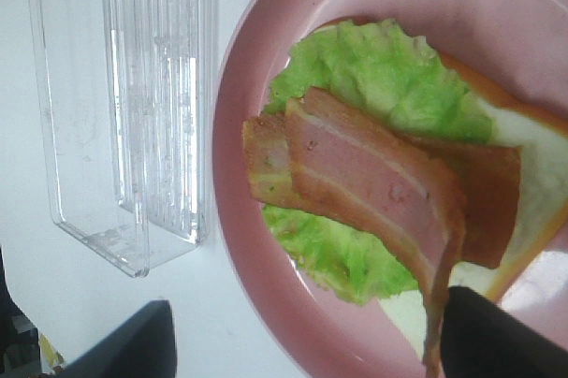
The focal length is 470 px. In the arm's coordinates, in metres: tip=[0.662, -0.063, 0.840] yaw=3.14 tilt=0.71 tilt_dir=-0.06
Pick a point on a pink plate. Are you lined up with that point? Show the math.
Pink plate: at (535, 45)
Going straight down, the gripper lands at: (410, 251)
Error right in the image ≈ 0.020 m
Error up in the image ≈ 0.069 m
Image right, in the arm's axes = (cos(yaw), sin(yaw)) = (cos(3.14), sin(3.14)) = (-1.000, 0.002)
Image up, in the arm's axes = (-sin(yaw), cos(yaw)) = (-0.002, -1.000)
Move = error right · image right + error up · image up = 0.020 · (-1.000, 0.002) + 0.069 · (-0.002, -1.000) = (-0.020, -0.069) m
Target = tip + move = (0.662, -0.063) + (-0.020, -0.069) = (0.642, -0.132) m
Distance to move = √((-0.020)² + (-0.069)²) = 0.072 m
Lined up (within 0.02 m)? 0.072 ≥ 0.02, so no
